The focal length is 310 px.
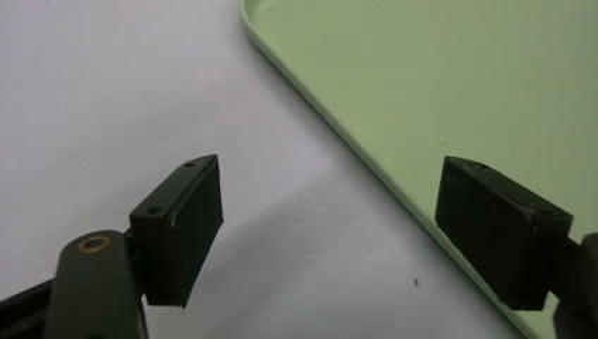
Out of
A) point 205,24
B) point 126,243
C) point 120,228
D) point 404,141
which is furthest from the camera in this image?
point 205,24

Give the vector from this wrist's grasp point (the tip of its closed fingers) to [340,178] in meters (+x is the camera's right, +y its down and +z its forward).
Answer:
(0.011, -0.003, 0.036)

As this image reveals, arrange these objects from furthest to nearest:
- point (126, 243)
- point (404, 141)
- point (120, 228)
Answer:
point (404, 141), point (120, 228), point (126, 243)

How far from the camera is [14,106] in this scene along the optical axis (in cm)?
14.6

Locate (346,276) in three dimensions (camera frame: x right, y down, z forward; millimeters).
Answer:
(20, 46, 132)

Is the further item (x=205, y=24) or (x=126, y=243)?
(x=205, y=24)

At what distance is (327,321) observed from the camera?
0.123 meters

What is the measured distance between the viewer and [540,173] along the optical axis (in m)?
0.158

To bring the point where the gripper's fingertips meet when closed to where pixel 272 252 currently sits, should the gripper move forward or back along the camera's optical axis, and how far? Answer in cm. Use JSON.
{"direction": "forward", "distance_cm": 1.9}

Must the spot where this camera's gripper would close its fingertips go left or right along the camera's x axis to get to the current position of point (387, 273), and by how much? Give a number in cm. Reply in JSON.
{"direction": "right", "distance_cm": 2.9}

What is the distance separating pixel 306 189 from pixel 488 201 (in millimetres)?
82

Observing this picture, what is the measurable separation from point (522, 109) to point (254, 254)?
17.0 centimetres

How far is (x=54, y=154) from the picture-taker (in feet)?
0.455

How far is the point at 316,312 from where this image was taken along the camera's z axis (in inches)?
4.89

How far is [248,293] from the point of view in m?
0.124

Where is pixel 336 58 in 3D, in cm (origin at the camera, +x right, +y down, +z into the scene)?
(2.1, -6.3, 17.3)

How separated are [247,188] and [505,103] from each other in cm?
15.4

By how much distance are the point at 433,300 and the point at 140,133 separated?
0.507ft

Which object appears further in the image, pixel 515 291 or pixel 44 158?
pixel 44 158

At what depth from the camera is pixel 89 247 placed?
0.212 feet

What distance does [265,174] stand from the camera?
146 mm

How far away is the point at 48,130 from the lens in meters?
0.143

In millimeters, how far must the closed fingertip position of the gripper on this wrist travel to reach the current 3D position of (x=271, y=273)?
44

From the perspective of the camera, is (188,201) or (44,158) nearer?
(188,201)

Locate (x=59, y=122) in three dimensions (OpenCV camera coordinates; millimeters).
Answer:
(-114, -23, 145)

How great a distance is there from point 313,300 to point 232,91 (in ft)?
0.363

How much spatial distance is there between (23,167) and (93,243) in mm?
105
